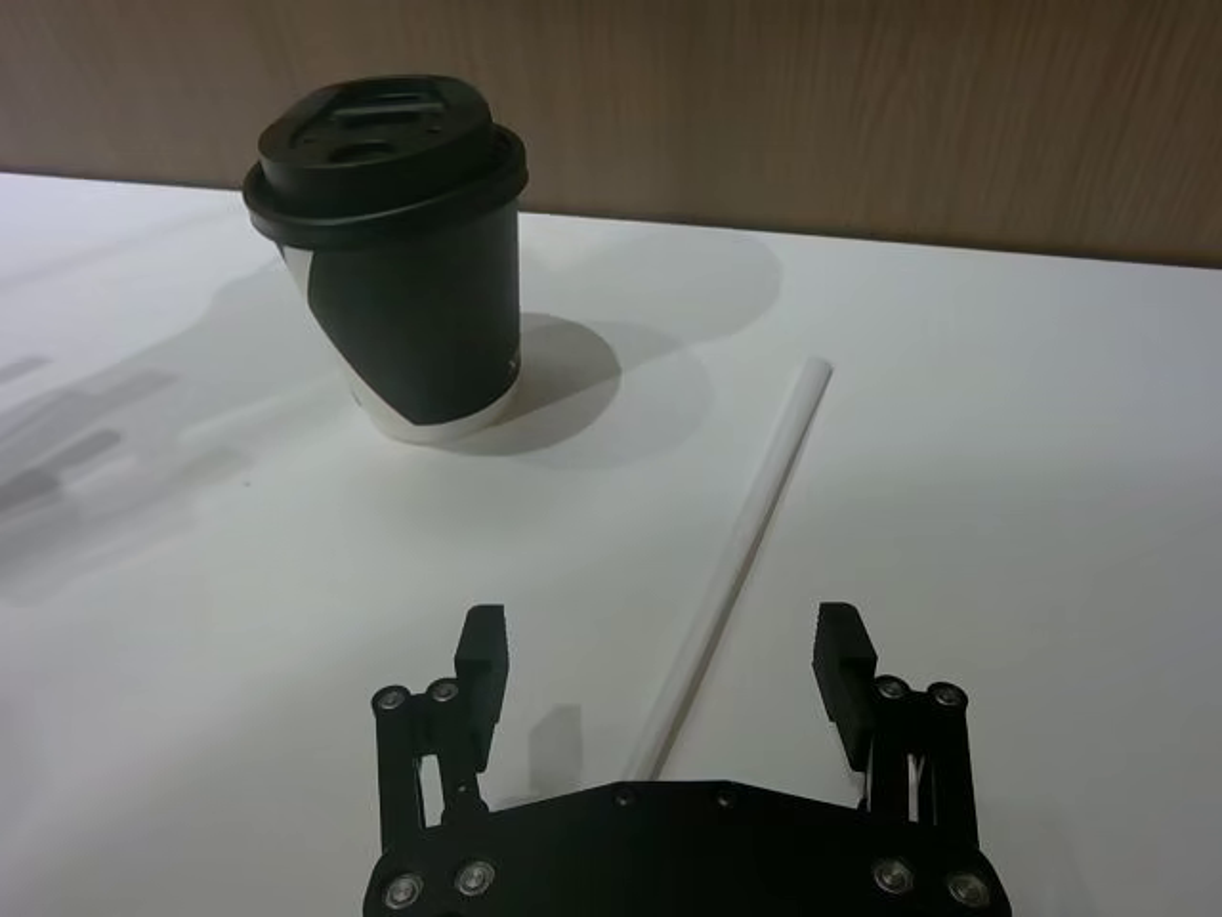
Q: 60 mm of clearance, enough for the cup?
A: no
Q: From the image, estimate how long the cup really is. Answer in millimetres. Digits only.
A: 118
